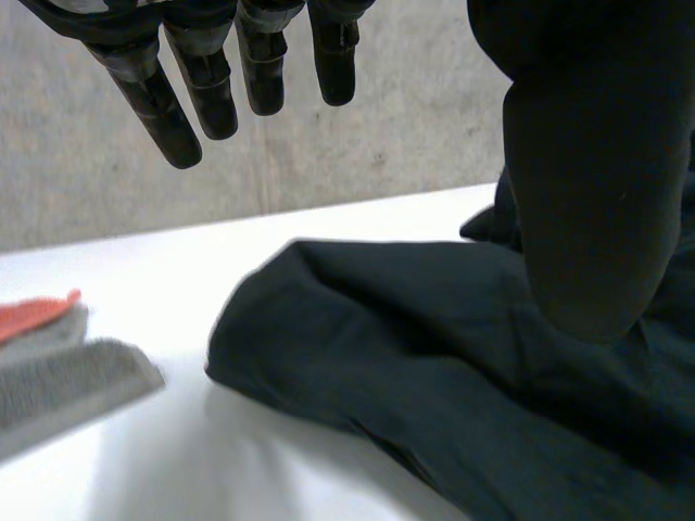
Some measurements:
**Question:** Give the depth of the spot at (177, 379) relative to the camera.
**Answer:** 30.0 cm

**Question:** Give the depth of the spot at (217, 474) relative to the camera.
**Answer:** 22.4 cm

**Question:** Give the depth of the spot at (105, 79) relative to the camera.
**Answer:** 55.1 cm

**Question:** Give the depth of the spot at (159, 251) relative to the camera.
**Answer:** 56.1 cm

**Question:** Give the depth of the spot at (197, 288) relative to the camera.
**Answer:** 44.3 cm

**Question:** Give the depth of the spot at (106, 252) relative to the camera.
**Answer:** 56.5 cm

